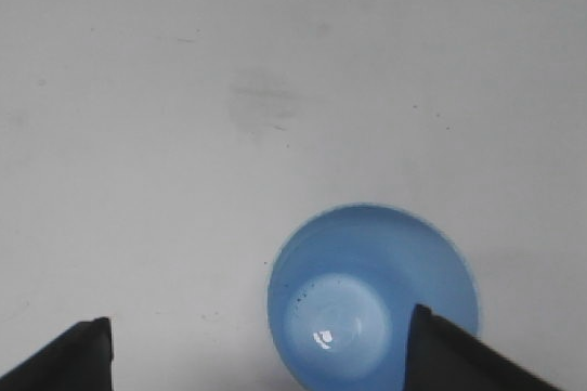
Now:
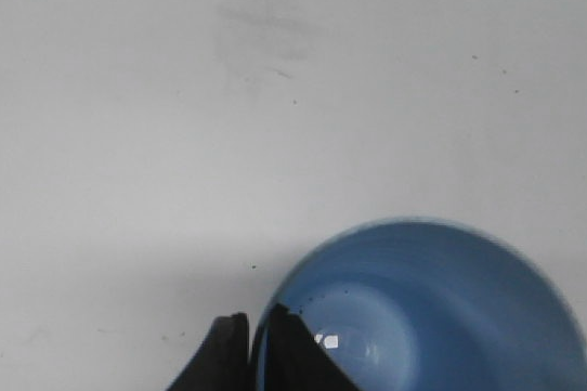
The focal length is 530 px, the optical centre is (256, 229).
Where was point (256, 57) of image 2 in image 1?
[258, 118]
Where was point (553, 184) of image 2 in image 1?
[482, 190]
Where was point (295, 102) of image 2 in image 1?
[287, 146]
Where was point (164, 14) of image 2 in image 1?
[192, 94]
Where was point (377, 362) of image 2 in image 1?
[361, 326]
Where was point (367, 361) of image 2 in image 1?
[354, 326]
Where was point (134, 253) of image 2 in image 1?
[179, 258]
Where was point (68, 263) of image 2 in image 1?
[133, 267]
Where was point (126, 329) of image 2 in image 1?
[176, 312]
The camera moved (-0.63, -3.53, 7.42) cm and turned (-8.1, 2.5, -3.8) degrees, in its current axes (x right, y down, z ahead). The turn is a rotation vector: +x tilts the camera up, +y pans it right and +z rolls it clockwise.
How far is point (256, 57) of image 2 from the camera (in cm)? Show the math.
Same point in image 1: (258, 118)
Lens distortion: small
Without the rotation = (258, 118) rotated by (8.1, -2.5, 3.8) degrees = (245, 36)
Disparity in y = 36 − 57 = -21 px
Pixels from centre = 36 − 229 = -193 px
Depth = (focal length × move down − pixels from centre × move ahead) ÷ disparity = (530 × (-3.53) − (-193) × 7.42) ÷ (-21) = (-1870.9 − (-1432.06)) ÷ (-21) = -438.84 ÷ (-21) = 20.9 cm
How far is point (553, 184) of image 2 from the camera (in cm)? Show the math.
Same point in image 1: (482, 190)
Lens distortion: small
Without the rotation = (482, 190) rotated by (8.1, -2.5, 3.8) degrees = (464, 129)
Disparity in x = 464 − 553 = -89 px
Pixels from centre = 464 − 256 = 208 px
Depth = (focal length × move right − pixels from centre × move ahead) ÷ disparity = (530 × (-0.63) − 208 × 7.42) ÷ (-89) = (-333.9 − 1543.36) ÷ (-89) = -1877.26 ÷ (-89) = 21.1 cm
